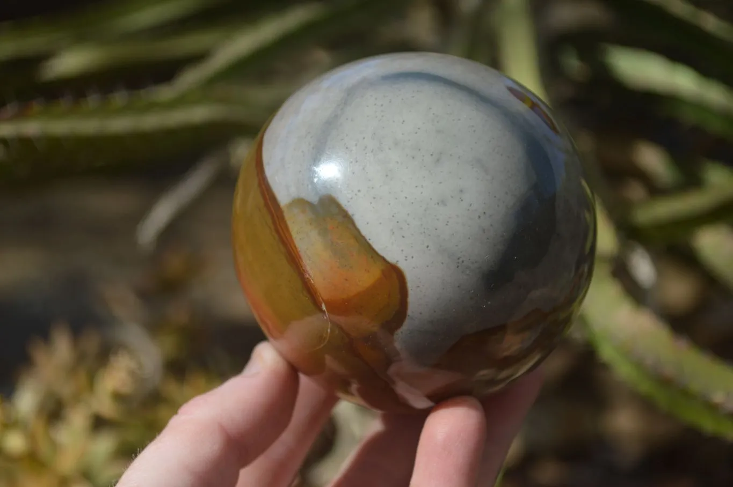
Input: What's the depth to the polychrome jasper sphere at pixel (414, 231) (inches)?
Output: 9.6 inches
Input: What's the depth to the spot at pixel (237, 405) (inches)?
Output: 11.0 inches
Input: What's the depth to the spot at pixel (301, 130) (inches)?
Output: 10.2 inches
Input: What's the depth to the spot at pixel (319, 132) (inches)?
Output: 10.1 inches
Input: What's the depth to the spot at pixel (627, 229) (inches)?
Output: 14.5 inches
Input: How far is the polychrome jasper sphere at pixel (414, 231) away from the spot at pixel (301, 130) (inches)?
Output: 1.5 inches
